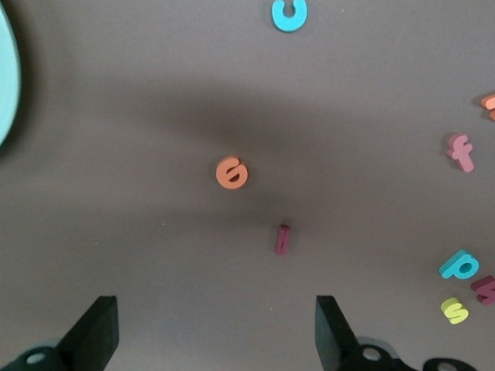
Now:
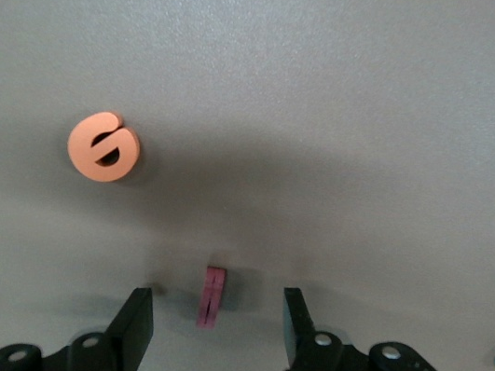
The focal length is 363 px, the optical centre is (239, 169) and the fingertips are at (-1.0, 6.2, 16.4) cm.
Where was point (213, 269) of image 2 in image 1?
[283, 227]
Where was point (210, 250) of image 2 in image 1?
[281, 216]
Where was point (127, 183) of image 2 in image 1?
[242, 187]
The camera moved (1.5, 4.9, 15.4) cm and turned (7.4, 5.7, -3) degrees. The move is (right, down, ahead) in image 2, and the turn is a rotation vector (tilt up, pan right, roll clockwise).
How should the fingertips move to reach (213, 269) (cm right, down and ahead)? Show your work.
In image 1: (283, 227)
Lens distortion: small
Without the rotation = (283, 227) rotated by (-7.4, -5.7, 3) degrees = (243, 277)
Disparity in x = 243 − 213 = 30 px
Pixels from centre = 243 − 239 = 4 px
Depth = (focal length × move right − pixels from centre × move ahead) / disparity = (363 × 1.5 − 4 × 15.4) / 30 = (544.5 − 61.6) / 30 = 482.9 / 30 = 16.1 cm
Right of the camera = (x − centre x) × depth / focal length = (213 − 239) × 16.1 / 363 = -1.2 cm
Down from the camera = (y − centre y) × depth / focal length = (269 − 169) × 16.1 / 363 = 4.4 cm
From the fingertips = (right, down, depth) − fingertips = (-1.2, 4.4, 16.1) − (-1.0, 6.2, 16.4) = (-0.2, -1.8, -0.3) cm
Would closing now pinch that exact spot? maybe
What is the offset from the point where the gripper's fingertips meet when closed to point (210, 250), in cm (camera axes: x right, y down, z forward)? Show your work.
In image 1: (281, 216)
Lens distortion: small
Without the rotation = (281, 216) rotated by (-7.4, -5.7, 3) degrees = (241, 266)
Disparity in x = 241 − 210 = 31 px
Pixels from centre = 241 − 239 = 2 px
Depth = (focal length × move right − pixels from centre × move ahead) / disparity = (363 × 1.5 − 2 × 15.4) / 31 = (544.5 − 30.8) / 31 = 513.7 / 31 = 16.6 cm
Right of the camera = (x − centre x) × depth / focal length = (210 − 239) × 16.6 / 363 = -1.3 cm
Down from the camera = (y − centre y) × depth / focal length = (250 − 169) × 16.6 / 363 = 3.7 cm
From the fingertips = (right, down, depth) − fingertips = (-1.3, 3.7, 16.6) − (-1.0, 6.2, 16.4) = (-0.3, -2.5, 0.2) cm
Would closing now pinch that exact spot? no
